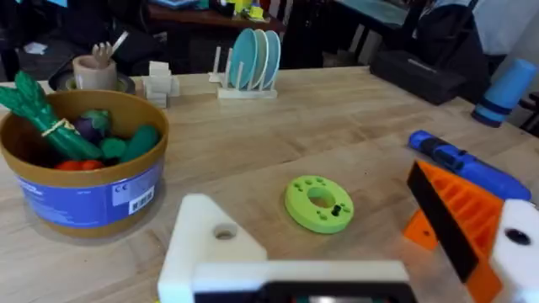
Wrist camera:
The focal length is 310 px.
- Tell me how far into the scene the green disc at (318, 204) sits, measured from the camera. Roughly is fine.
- 41 centimetres.
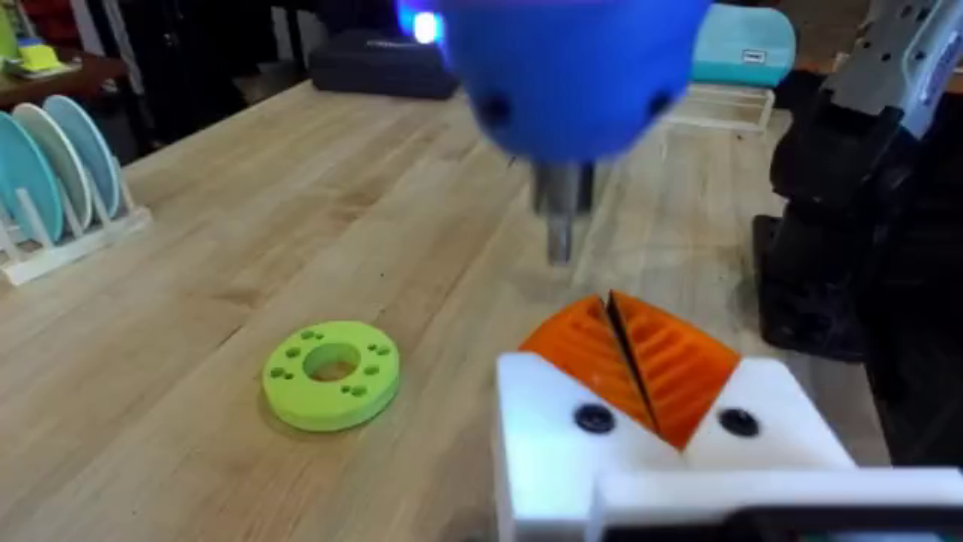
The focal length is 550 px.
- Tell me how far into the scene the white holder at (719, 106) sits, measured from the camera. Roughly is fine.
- 77 centimetres.
